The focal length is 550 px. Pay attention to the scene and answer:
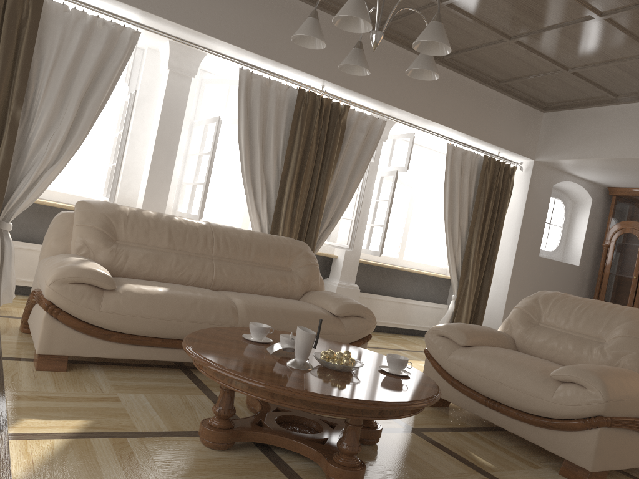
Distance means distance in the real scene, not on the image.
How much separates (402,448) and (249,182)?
2719mm

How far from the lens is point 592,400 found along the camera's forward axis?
8.82ft

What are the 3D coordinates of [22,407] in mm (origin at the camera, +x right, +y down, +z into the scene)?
(-1233, 699, 2299)

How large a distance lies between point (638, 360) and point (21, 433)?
10.1 ft

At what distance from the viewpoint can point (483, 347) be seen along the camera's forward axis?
11.3 ft

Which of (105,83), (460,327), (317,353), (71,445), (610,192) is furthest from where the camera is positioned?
(610,192)

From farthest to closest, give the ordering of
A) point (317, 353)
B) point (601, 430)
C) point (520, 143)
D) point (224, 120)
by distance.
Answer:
point (520, 143) → point (224, 120) → point (601, 430) → point (317, 353)

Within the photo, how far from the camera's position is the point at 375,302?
635 centimetres

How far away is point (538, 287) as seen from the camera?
6583 mm

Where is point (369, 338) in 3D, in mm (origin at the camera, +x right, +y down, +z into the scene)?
(348, 686, 3838)

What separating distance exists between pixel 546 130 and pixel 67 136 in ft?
16.3

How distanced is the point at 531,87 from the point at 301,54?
8.36 feet

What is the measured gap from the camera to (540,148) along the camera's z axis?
20.6ft

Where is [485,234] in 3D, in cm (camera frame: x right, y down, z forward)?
(187, -6, 623)

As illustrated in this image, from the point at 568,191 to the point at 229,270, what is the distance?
196 inches

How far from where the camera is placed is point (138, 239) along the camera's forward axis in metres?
3.56

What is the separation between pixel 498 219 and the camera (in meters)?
6.27

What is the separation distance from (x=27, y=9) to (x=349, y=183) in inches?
115

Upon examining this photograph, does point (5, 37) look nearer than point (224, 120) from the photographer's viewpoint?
Yes

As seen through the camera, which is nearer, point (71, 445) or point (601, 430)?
point (71, 445)

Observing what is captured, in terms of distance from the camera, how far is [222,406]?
7.50ft

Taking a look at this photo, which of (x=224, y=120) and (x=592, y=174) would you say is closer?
(x=224, y=120)

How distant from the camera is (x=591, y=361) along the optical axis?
3.27 meters
